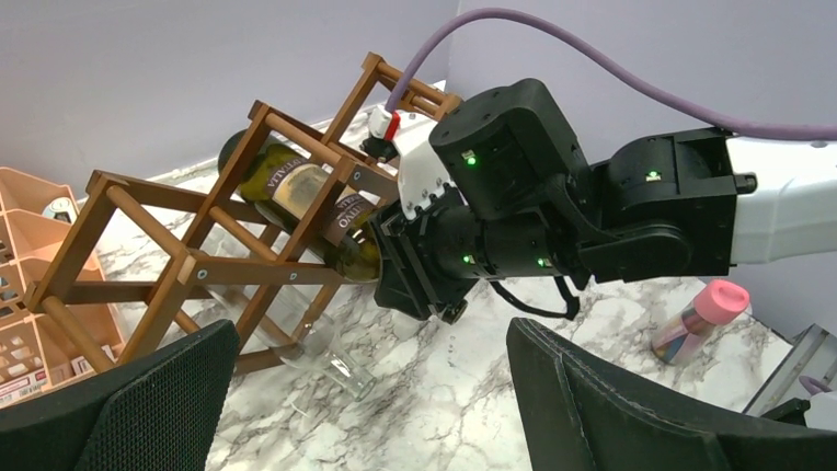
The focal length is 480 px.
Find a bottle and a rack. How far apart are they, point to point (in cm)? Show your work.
Bottle: at (717, 306), depth: about 49.7 cm
Rack: at (121, 192), depth: about 35.7 cm
Gap across the image: about 55.7 cm
Depth gap = 49.7 - 35.7 = 14.0 cm
Total distance = sqrt(gap across the image^2 + depth gap^2) = sqrt(55.7^2 + 14.0^2) = 57.4 cm
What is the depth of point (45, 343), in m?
0.430
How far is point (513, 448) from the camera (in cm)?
49.6
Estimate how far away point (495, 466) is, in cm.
48.3
